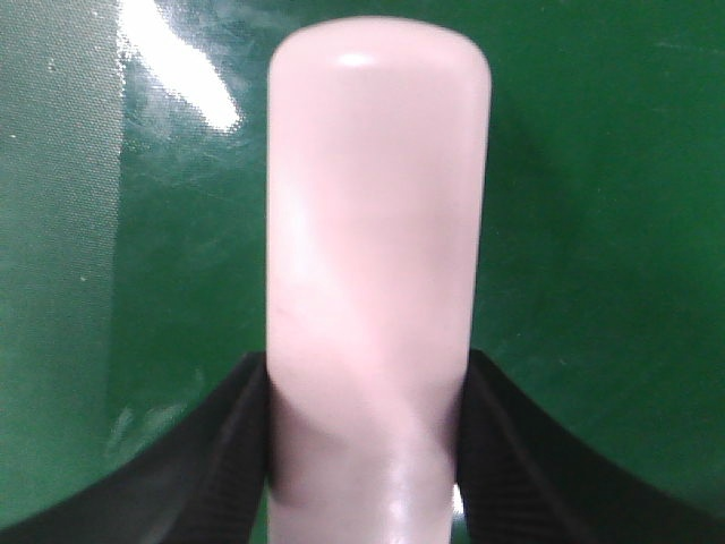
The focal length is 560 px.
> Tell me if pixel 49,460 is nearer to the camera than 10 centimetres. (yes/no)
No
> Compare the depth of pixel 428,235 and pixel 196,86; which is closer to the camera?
Pixel 428,235
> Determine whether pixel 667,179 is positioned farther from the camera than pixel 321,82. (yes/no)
Yes
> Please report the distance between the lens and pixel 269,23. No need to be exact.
Roughly 20 centimetres
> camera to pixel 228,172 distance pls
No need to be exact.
Roughly 21 centimetres
